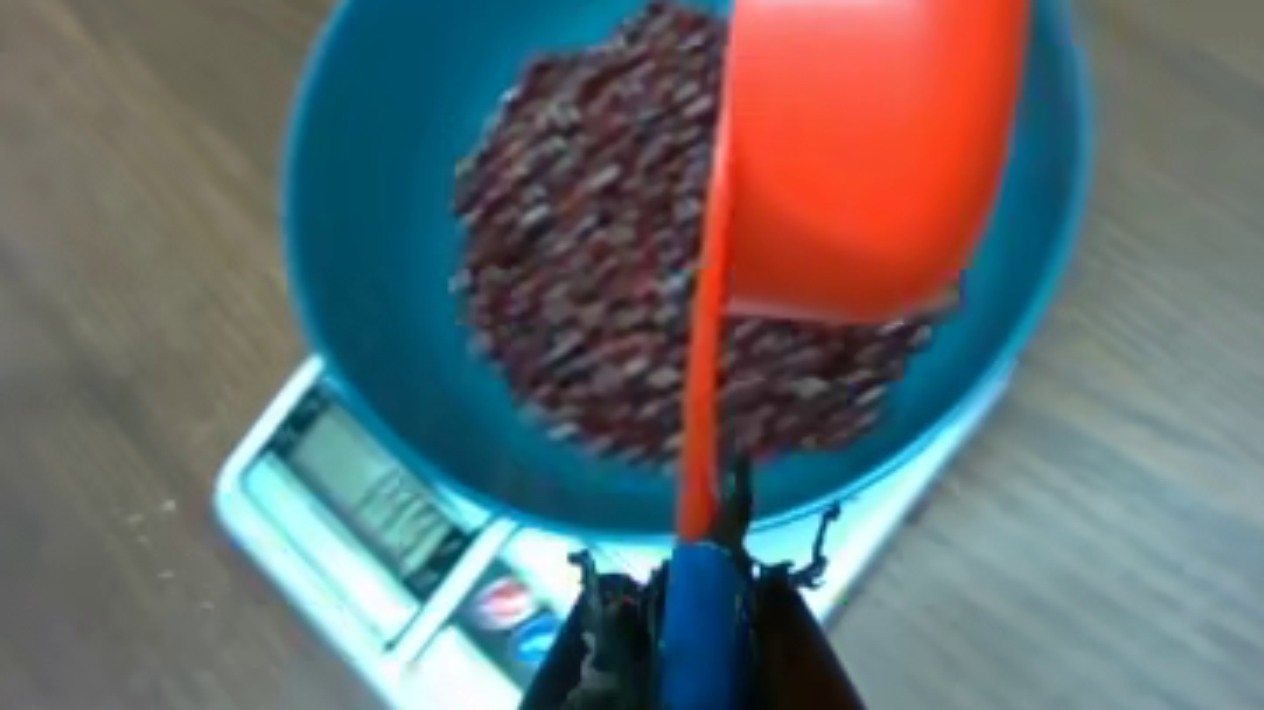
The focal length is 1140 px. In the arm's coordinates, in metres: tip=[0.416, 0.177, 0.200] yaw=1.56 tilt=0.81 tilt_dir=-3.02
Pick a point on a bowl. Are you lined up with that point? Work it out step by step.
Bowl: at (341, 176)
Where the gripper would land if lowered vertically: (840, 659)
Gap right in the picture ≈ -0.105 m
Gap up in the picture ≈ 0.101 m
Picture right, in the arm's axes = (cos(yaw), sin(yaw)) = (cos(1.56), sin(1.56)) = (0.011, 1.000)
Picture up, in the arm's axes = (-sin(yaw), cos(yaw)) = (-1.000, 0.011)
Move = gap right * picture right + gap up * picture up = -0.105 * (0.011, 1.000) + 0.101 * (-1.000, 0.011) = (-0.102, -0.104) m
New position = tip + move = (0.416, 0.177) + (-0.102, -0.104) = (0.314, 0.073) m
Length of the move = sqrt((-0.102)^2 + (-0.104)^2) = 0.146 m
Lined up (within 0.02 m)? 0.146 >= 0.02, so no
